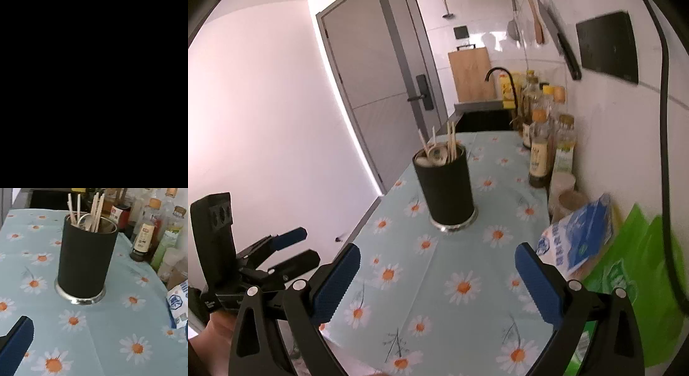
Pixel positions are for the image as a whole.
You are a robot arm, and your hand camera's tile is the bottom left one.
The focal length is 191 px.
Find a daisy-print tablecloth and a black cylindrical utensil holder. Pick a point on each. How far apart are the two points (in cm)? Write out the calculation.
Daisy-print tablecloth: at (92, 355), depth ≈ 30.2 cm
Black cylindrical utensil holder: at (86, 263), depth ≈ 35.2 cm
Difference across the image ≈ 16.0 cm
Depth difference = 35.2 - 30.2 = 5.0 cm
Distance = sqrt(difference across the image^2 + depth difference^2) = sqrt(16.0^2 + 5.0^2) = 16.8 cm
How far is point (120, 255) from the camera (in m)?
0.611
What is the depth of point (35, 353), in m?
0.276
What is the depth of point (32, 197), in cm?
95.6
